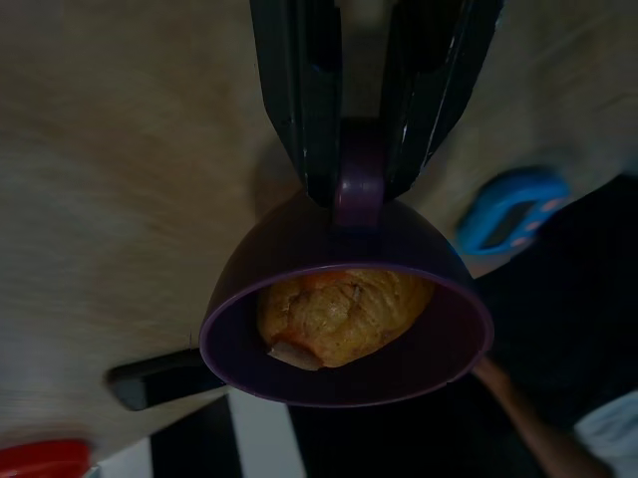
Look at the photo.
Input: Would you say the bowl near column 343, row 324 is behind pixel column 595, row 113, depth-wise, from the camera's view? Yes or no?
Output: No
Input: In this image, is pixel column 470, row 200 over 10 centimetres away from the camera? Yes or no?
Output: Yes
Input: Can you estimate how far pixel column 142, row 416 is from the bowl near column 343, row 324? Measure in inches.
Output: 14.5 inches
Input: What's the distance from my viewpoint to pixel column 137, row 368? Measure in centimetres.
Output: 31.1 centimetres
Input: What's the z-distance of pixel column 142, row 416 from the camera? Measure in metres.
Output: 0.416 metres
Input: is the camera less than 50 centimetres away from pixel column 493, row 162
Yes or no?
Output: Yes
